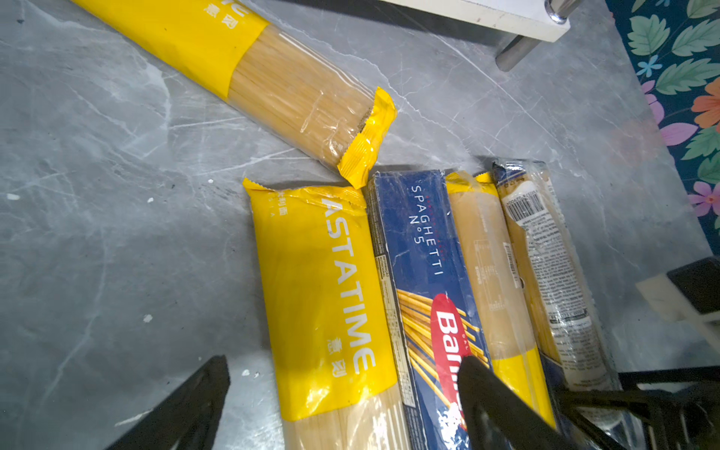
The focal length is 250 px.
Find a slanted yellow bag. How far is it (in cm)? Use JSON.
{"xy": [341, 405], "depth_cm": 15.6}
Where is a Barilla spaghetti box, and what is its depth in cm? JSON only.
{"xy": [433, 321], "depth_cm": 17.6}
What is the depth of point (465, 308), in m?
0.192
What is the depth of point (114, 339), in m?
0.152
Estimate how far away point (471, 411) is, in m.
0.085
